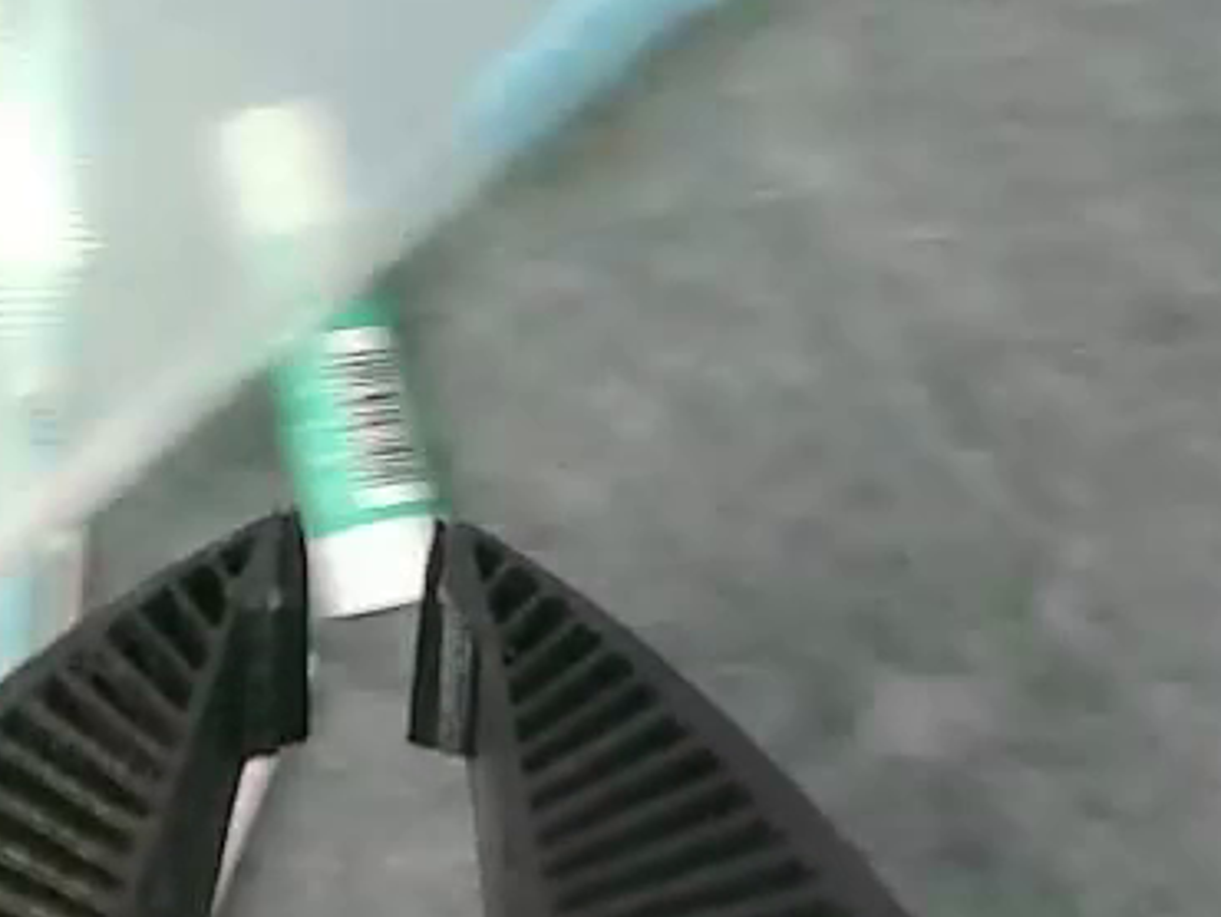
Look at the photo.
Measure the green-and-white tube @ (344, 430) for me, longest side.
4.7 cm

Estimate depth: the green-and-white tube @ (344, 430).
24.4 cm

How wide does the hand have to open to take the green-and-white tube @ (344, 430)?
2.2 cm

